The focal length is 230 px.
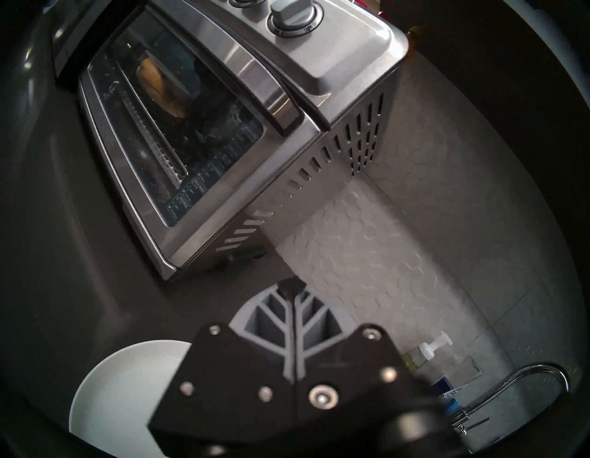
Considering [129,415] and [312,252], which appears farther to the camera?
[312,252]

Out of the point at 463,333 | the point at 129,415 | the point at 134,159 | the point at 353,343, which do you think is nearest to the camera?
the point at 353,343

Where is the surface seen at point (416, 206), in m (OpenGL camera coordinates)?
(0.295, 0.041, -0.509)

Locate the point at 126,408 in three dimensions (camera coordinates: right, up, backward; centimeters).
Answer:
(-11.7, -13.1, -12.1)

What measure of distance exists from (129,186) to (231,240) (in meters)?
0.124

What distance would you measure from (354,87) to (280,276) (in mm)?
407

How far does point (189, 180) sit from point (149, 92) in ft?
0.552

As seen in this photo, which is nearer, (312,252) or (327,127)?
(327,127)

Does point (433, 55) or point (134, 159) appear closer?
point (134, 159)

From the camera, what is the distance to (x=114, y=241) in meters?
0.223

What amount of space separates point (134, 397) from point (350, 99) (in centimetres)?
28.1

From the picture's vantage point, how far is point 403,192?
20.30 inches

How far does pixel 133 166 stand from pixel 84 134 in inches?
6.70

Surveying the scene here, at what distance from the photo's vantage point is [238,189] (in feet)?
0.628

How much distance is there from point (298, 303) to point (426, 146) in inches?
21.80

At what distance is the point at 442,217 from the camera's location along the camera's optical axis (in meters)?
0.494

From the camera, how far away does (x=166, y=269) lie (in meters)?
0.211

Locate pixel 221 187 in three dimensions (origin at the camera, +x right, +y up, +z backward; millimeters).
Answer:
(-63, 33, -196)

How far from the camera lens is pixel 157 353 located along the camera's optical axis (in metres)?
0.167

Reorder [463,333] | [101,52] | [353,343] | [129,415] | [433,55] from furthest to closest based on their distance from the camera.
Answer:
[463,333], [433,55], [101,52], [129,415], [353,343]

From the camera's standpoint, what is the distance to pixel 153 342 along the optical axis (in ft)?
0.554

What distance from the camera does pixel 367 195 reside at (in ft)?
1.765

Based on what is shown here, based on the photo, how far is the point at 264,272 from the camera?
449 mm
